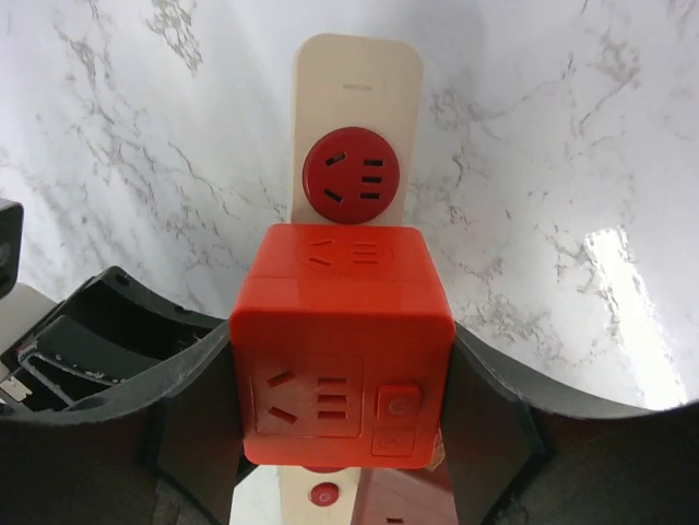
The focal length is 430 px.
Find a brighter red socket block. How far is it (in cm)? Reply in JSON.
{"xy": [341, 323], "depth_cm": 10.8}
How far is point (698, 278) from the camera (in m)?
0.17
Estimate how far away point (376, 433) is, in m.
0.12
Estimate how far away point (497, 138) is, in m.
0.19
